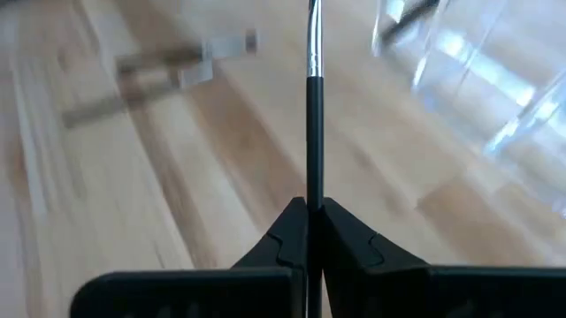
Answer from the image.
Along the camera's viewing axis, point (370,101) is 0.22 metres out.
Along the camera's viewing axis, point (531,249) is 0.16 metres out.
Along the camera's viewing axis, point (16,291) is 0.18 metres out.
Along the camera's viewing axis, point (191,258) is 0.18 metres out.
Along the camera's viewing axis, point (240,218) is 0.18 metres out.
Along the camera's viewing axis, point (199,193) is 0.20 metres out.
